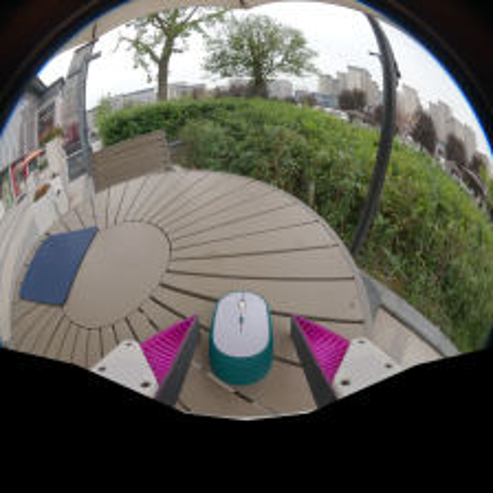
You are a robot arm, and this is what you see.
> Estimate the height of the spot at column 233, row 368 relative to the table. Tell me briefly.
The spot at column 233, row 368 is 2.7 cm above the table.
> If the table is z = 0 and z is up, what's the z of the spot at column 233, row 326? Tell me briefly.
Relative to the table, the height of the spot at column 233, row 326 is 2.7 cm.
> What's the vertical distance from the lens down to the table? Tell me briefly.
The camera is 19.6 cm above the table.
